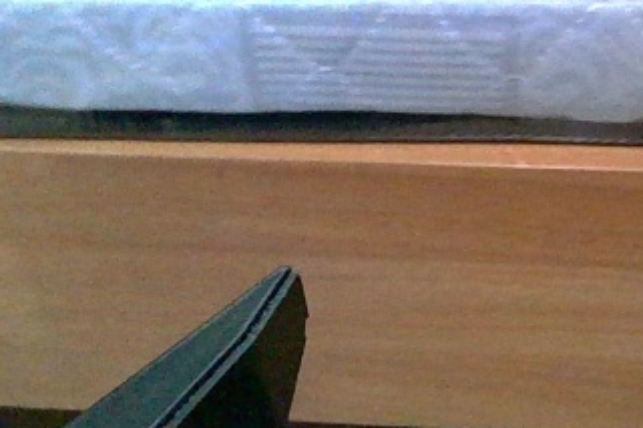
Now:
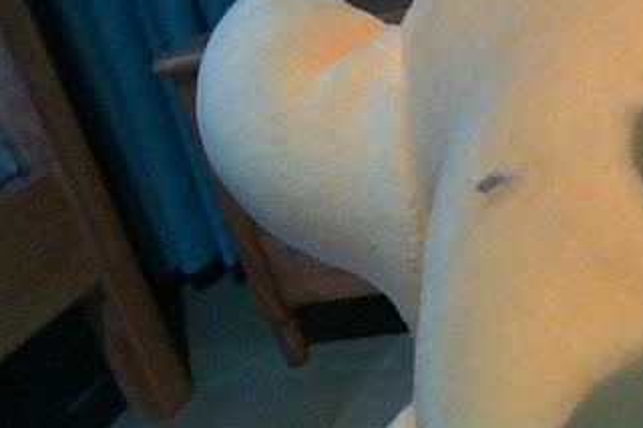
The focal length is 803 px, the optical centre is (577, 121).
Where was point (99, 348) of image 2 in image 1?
out of view
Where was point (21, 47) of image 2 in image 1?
out of view
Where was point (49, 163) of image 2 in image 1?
out of view
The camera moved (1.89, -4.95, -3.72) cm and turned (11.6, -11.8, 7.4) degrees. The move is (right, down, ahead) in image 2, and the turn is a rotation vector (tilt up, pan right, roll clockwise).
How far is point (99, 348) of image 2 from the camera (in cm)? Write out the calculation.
In image 1: out of view, so can't triangulate
Estimated depth: about 116.9 cm
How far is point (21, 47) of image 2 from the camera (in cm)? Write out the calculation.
In image 1: out of view, so can't triangulate
Estimated depth: about 102.0 cm
